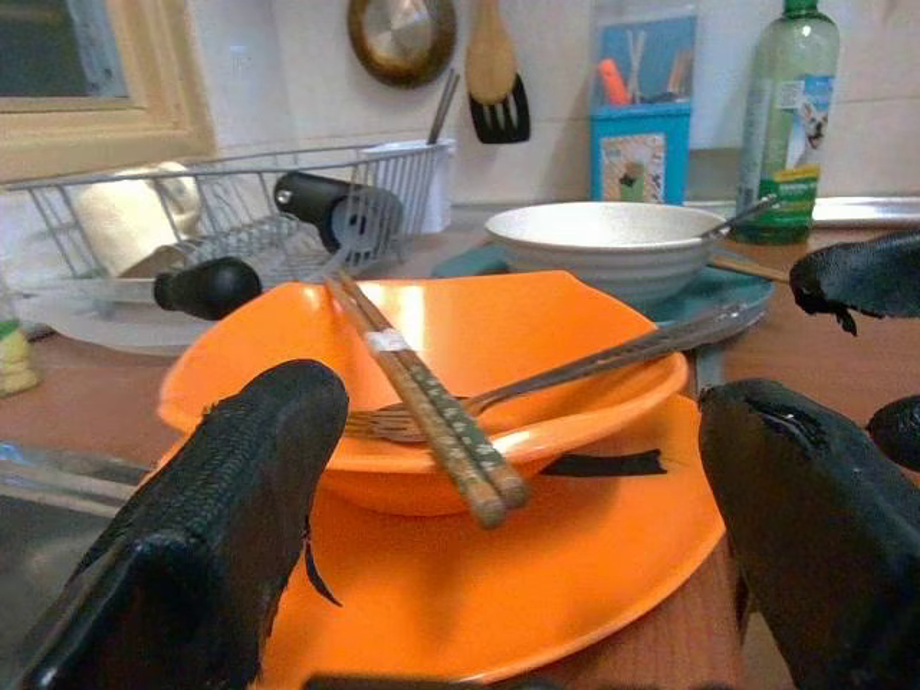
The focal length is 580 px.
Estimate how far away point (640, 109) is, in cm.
58.4
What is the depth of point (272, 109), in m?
0.805
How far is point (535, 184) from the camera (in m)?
0.779
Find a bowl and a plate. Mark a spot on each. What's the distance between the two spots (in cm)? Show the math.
Bowl: at (666, 247), depth ≈ 33.4 cm
Plate: at (446, 597), depth ≈ 17.6 cm
Offset across the image ≈ 18.0 cm
Depth offset = 33.4 − 17.6 = 15.8 cm
Distance = √(offset across the image² + depth offset²) = √(18.0² + 15.8²) = 24.0 cm
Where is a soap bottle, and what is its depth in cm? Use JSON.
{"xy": [791, 92], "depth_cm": 54.8}
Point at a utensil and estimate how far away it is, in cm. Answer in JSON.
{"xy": [391, 423], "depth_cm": 25.7}
